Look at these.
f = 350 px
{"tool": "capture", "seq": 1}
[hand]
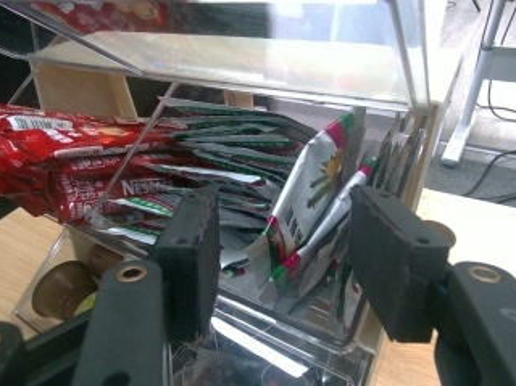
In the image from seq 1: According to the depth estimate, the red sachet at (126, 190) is 18 cm from the camera.
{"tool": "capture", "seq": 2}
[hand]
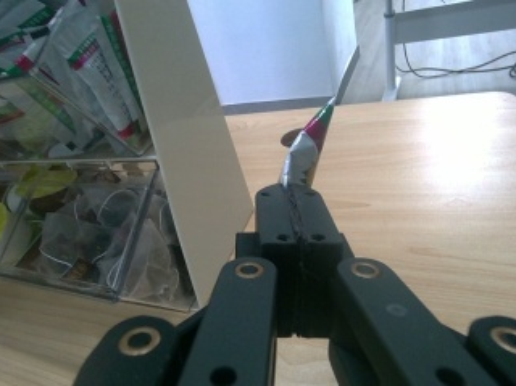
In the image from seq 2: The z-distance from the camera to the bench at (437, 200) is 31 cm.
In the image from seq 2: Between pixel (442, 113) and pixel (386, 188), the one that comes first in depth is pixel (386, 188).
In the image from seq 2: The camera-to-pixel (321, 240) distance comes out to 8 cm.
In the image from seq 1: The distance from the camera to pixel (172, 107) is 19 cm.
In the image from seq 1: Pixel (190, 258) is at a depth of 7 cm.
